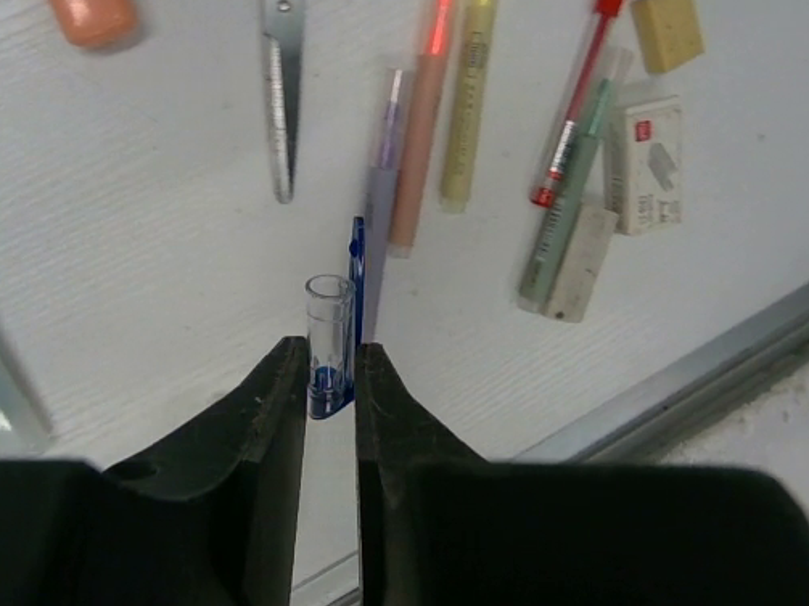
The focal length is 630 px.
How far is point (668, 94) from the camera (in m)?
0.28
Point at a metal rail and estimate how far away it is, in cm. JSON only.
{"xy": [745, 352], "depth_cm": 34.3}
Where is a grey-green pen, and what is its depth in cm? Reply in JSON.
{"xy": [560, 208], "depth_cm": 27.3}
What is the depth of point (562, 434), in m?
0.32
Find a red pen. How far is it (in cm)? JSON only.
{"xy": [595, 47], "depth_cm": 26.2}
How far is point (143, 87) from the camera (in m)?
0.22
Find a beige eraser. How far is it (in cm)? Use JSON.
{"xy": [668, 26], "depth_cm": 26.2}
